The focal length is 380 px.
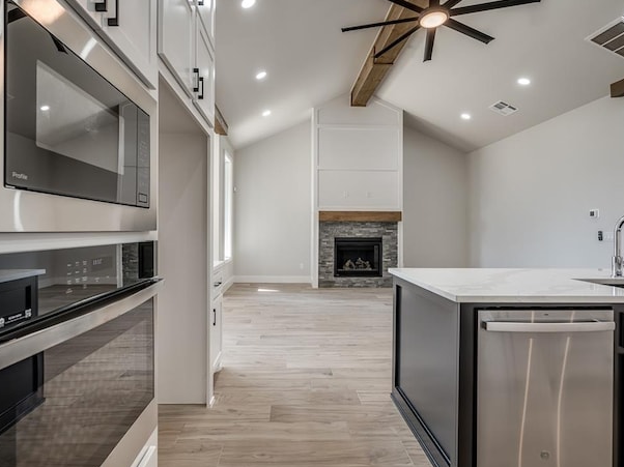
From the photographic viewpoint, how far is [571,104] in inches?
193

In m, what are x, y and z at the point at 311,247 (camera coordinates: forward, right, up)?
(7.64, -0.01, -0.29)

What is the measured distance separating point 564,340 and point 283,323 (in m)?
3.32

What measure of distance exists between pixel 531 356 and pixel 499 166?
6081 mm

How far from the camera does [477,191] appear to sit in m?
7.75

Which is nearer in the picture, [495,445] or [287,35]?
[495,445]

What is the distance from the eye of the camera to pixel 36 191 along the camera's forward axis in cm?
61

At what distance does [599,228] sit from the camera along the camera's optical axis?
4585mm

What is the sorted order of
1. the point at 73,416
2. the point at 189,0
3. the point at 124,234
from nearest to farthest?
1. the point at 73,416
2. the point at 124,234
3. the point at 189,0

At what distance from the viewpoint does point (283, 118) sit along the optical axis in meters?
7.17

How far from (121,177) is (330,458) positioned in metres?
1.69

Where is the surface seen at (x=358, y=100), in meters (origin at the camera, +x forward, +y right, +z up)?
(7.04, 0.84, 2.43)

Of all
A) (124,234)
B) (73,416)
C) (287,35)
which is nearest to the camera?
(73,416)

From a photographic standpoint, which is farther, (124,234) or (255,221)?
(255,221)

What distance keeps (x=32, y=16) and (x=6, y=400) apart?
1.91 ft

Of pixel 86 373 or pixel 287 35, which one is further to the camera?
pixel 287 35

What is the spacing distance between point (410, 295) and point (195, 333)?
131cm

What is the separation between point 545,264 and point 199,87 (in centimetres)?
553

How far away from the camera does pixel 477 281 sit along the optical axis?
6.43 ft

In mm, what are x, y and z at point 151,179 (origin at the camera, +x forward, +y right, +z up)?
(1143, -478, 161)

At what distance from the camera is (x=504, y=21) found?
400 cm

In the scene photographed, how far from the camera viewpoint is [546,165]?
553cm

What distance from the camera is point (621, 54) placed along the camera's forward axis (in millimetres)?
3865
